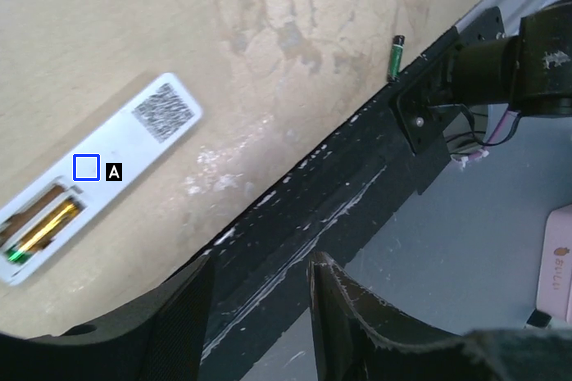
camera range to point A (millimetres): 199
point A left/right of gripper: left
